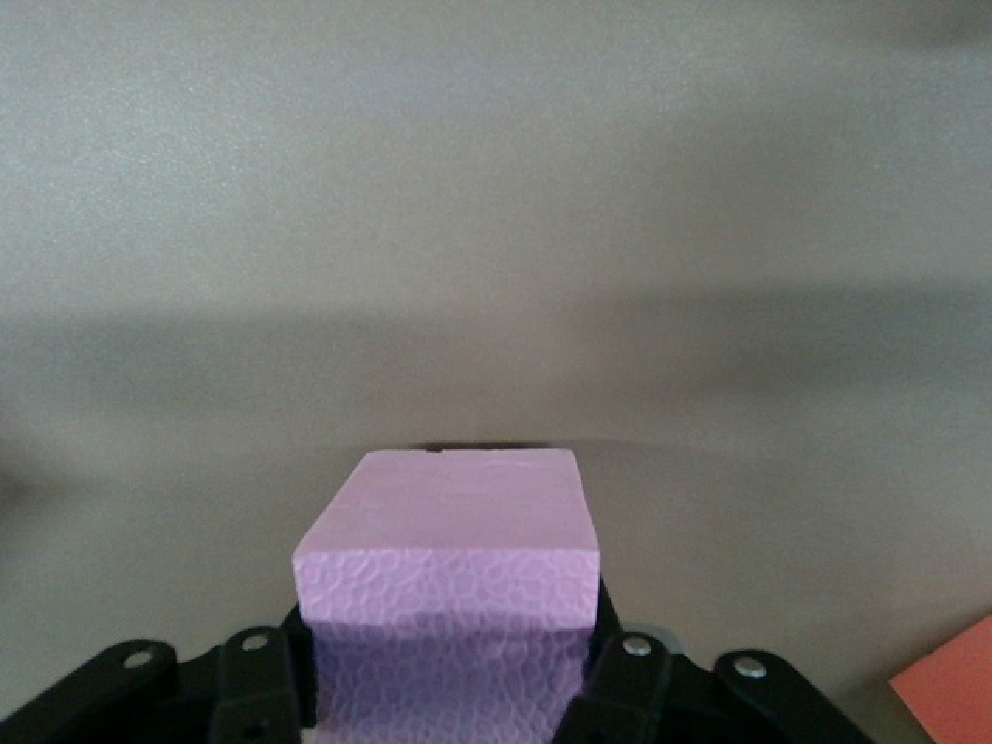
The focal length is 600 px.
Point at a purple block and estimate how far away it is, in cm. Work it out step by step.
Location: (445, 569)
Opposite edges: (299, 596), (597, 596)
Size in the image = 597 - 299 = 298 px
True size ~ 5.8 cm
Distance from the camera = focal length * true size / size in the image = 600 * 5.8 / 298 = 11.7 cm
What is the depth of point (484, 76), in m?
0.161
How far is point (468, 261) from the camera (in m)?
0.174
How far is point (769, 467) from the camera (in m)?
0.190
